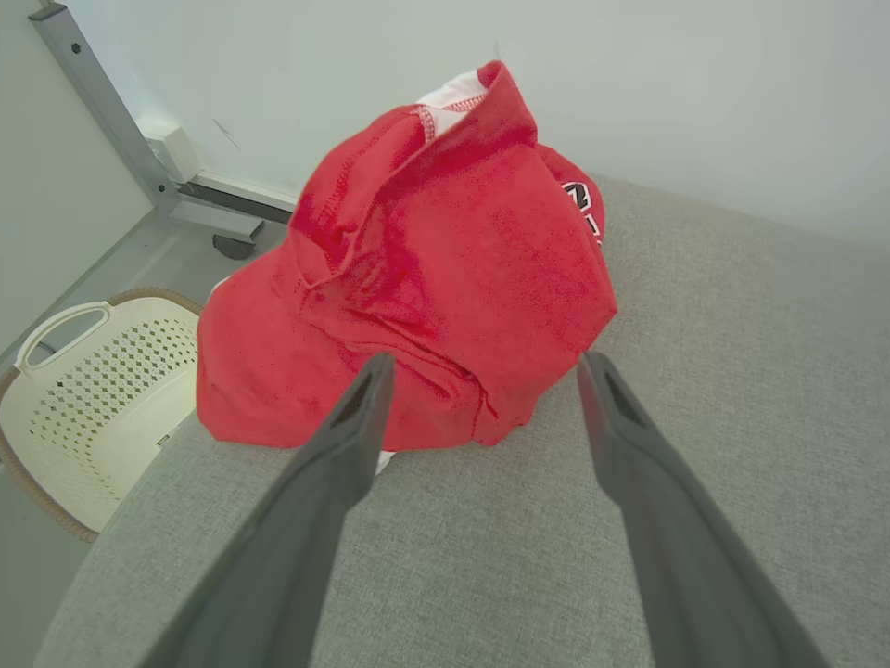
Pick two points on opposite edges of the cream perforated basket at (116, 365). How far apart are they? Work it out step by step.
Real size ≈ 29.1 cm
Opposite edges: (25, 487), (172, 292)
Size in pixels = √((172 − 25)² + (487 − 292)²) = 244 px
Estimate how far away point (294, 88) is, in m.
0.611
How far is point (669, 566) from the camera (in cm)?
6.5
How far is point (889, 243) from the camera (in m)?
0.487
